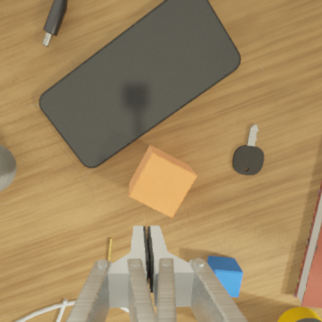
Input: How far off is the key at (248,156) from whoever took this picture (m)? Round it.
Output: About 0.27 m
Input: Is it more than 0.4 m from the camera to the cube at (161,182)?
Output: No
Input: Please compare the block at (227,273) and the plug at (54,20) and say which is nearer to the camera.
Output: The plug
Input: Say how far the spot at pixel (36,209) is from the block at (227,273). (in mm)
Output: About 182 mm
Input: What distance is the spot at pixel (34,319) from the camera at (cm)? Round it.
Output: About 29 cm
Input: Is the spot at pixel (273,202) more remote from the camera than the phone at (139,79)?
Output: Yes
